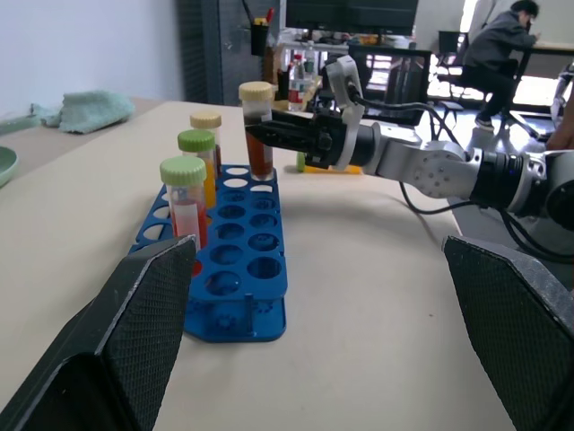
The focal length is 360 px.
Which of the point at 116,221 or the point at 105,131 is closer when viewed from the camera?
the point at 116,221

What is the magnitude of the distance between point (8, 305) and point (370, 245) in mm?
341

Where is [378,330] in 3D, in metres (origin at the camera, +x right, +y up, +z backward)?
(0.074, -0.093, -0.286)

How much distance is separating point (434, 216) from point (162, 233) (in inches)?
12.79

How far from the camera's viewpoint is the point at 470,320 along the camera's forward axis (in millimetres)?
88

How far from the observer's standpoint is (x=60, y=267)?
332 millimetres

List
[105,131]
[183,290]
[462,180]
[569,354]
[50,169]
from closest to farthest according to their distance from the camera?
[569,354] → [183,290] → [462,180] → [50,169] → [105,131]

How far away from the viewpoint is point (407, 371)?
10.03 inches

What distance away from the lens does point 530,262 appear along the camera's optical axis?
7.4 cm

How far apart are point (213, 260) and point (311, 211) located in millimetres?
183

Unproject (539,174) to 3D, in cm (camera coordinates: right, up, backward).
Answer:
(25.5, 4.3, -35.2)

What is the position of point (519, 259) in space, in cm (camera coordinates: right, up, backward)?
(5.0, -0.9, -7.5)

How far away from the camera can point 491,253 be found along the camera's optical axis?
0.261ft

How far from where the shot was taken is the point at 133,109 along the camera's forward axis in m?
0.736

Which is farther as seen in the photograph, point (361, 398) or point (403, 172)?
point (403, 172)

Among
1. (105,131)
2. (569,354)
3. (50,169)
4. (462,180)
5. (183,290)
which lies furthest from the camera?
(105,131)

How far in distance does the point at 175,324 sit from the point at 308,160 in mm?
329

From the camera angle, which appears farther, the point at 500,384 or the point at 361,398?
the point at 361,398

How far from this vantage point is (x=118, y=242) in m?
0.370

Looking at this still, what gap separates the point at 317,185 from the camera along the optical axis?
20.04 inches

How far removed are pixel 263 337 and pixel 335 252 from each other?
5.37 inches

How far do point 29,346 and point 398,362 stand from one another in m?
0.275

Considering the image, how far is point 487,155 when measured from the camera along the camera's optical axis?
0.370 metres
